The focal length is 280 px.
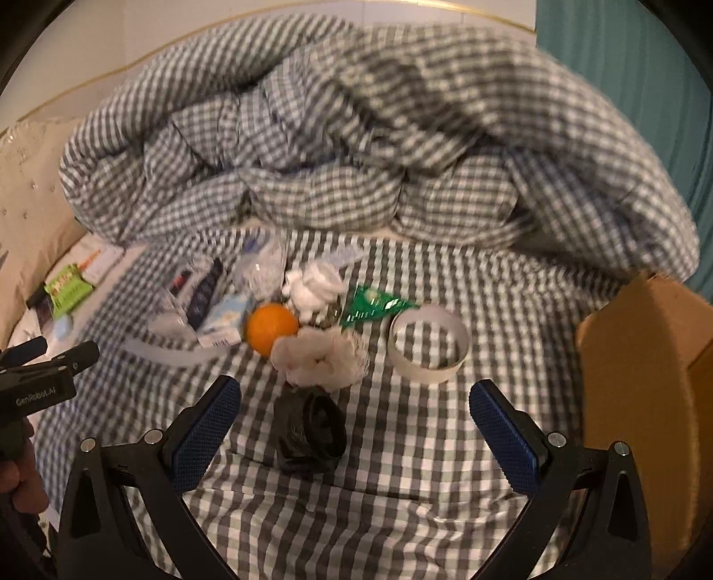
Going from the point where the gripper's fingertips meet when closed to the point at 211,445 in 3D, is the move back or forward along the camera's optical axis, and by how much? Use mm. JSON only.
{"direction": "back", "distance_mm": 55}

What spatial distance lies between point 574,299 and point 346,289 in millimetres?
317

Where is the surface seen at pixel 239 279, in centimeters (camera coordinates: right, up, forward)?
(-14.4, 2.5, 31.8)

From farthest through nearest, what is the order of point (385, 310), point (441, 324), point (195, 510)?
1. point (441, 324)
2. point (385, 310)
3. point (195, 510)

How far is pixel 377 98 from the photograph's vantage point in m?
0.28

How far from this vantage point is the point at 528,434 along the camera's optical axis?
0.07 m

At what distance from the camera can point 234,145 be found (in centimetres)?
37.0

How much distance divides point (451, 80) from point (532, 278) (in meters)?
0.28

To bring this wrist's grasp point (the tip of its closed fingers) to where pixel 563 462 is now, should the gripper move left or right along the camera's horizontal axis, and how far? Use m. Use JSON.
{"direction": "right", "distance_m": 0.056}

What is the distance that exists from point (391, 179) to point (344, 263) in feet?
0.46

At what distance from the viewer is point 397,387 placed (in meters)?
0.25

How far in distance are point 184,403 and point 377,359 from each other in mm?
211

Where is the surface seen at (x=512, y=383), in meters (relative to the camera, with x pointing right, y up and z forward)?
(0.161, -0.087, 0.245)

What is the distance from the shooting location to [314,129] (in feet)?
0.99

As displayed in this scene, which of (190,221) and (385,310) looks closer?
(385,310)

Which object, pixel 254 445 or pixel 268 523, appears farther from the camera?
pixel 254 445

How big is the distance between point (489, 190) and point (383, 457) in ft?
1.12

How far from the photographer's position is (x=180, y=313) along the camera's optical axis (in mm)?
275

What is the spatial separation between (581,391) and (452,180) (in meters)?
0.32

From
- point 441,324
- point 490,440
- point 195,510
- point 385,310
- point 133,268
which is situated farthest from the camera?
point 133,268

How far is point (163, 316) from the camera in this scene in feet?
0.89

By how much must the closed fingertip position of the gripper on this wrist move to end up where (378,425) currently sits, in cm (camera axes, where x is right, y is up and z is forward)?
(1.8, -7.6, 9.9)

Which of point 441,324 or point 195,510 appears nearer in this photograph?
point 195,510

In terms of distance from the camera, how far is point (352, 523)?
6.56 inches

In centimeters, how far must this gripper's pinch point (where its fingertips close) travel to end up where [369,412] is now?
12.7

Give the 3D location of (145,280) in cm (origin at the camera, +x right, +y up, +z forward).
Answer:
(-34.6, 3.1, 35.5)

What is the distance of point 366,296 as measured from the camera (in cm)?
28.4
